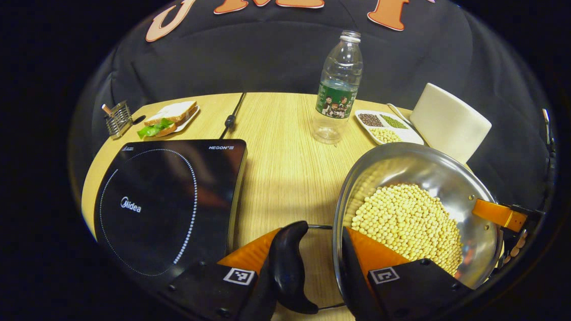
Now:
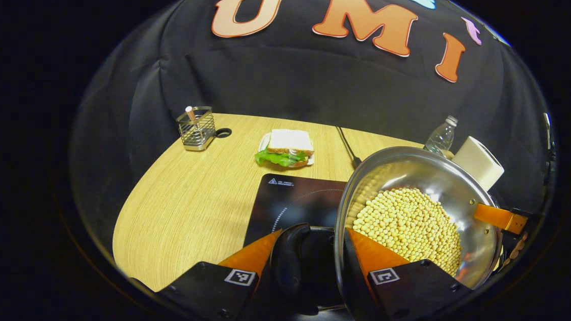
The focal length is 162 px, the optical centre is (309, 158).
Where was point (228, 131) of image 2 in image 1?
[144, 117]
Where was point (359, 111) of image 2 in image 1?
[271, 74]
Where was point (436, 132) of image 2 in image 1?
[334, 61]
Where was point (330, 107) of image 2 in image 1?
[238, 75]
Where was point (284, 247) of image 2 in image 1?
on the gripper
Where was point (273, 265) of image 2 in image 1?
on the gripper
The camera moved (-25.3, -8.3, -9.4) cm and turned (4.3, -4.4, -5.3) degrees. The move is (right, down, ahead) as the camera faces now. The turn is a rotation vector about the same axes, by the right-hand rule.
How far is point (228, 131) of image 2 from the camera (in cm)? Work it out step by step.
Match in image 1: (144, 117)
Lens distortion: too large to triangulate
Depth by eye: about 45.0 cm
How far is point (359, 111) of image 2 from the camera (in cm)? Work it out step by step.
Match in image 1: (271, 74)
Lens distortion: too large to triangulate
Depth by eye: about 57.8 cm
